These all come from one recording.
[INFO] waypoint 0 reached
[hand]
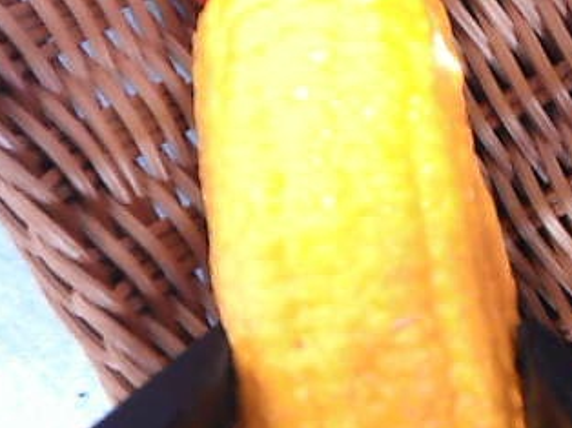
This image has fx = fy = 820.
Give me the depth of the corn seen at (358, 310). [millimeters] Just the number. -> 108
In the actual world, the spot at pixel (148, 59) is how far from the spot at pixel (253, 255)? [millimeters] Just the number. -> 59
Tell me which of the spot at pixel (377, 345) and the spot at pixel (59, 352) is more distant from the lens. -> spot at pixel (59, 352)
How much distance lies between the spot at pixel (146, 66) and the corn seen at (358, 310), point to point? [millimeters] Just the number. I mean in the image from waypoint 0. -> 71
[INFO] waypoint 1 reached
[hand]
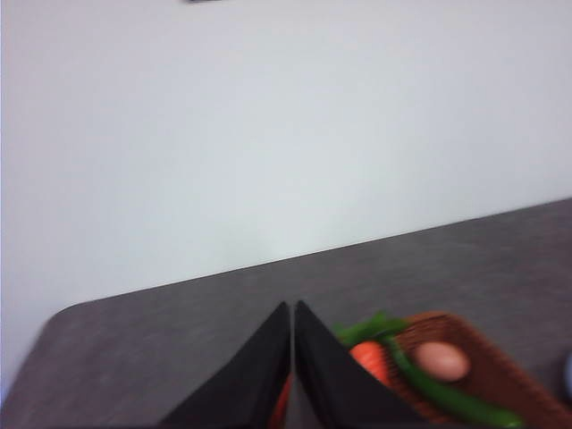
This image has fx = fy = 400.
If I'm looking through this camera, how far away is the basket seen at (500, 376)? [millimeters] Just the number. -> 434
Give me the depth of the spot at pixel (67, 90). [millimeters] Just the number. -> 622
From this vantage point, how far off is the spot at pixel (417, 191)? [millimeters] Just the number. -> 827
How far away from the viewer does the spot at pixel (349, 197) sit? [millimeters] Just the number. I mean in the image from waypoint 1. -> 795
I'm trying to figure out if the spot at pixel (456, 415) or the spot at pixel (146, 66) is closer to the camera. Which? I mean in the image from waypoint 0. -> spot at pixel (456, 415)
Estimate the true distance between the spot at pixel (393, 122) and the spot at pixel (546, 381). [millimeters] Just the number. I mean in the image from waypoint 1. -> 475
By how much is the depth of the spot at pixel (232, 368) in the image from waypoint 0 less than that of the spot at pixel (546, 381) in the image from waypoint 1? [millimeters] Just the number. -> 360
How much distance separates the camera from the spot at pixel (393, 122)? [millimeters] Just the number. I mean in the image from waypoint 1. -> 756
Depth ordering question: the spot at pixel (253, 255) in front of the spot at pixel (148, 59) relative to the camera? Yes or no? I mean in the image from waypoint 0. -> yes
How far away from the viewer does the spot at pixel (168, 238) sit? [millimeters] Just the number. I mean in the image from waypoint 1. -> 743
